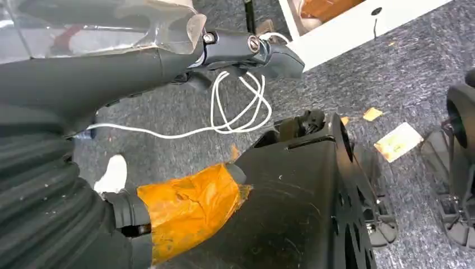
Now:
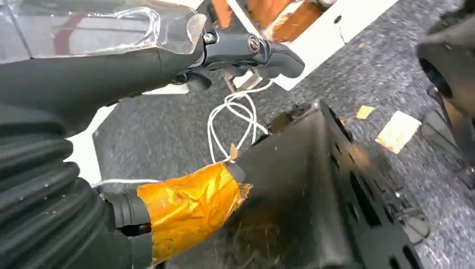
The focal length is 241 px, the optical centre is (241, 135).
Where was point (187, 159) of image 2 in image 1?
[186, 115]
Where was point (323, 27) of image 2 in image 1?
[360, 15]
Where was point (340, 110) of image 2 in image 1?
[349, 106]
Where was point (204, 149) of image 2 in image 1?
[205, 109]
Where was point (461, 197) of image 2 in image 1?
[434, 217]
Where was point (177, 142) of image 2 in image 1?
[179, 95]
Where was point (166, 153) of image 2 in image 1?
[166, 104]
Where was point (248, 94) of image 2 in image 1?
hidden
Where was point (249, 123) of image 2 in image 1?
[255, 95]
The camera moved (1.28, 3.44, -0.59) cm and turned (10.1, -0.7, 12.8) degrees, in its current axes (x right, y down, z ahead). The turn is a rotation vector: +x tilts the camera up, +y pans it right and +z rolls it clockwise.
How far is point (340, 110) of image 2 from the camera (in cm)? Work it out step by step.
Match in image 1: (349, 106)
Lens distortion: small
Corrected for the turn = (349, 106) rotated by (-10.1, 0.7, -12.8) degrees = (347, 125)
Disparity in y = 125 - 110 = 15 px
Pixels from centre = 125 - 135 = -10 px
Depth = (focal length * move down - pixels from centre * move ahead) / disparity = (241 * 3.44 - (-10) * (-0.59)) / 15 = (829.04 - 5.9) / 15 = 823.14 / 15 = 54.9 cm
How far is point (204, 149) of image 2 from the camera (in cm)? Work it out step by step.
Match in image 1: (205, 109)
Lens distortion: small
Corrected for the turn = (205, 109) rotated by (-10.1, 0.7, -12.8) degrees = (208, 160)
Disparity in y = 160 - 149 = 11 px
Pixels from centre = 160 - 135 = 25 px
Depth = (focal length * move down - pixels from centre * move ahead) / disparity = (241 * 3.44 - 25 * (-0.59)) / 11 = (829.04 - (-14.75)) / 11 = 843.79 / 11 = 76.7 cm
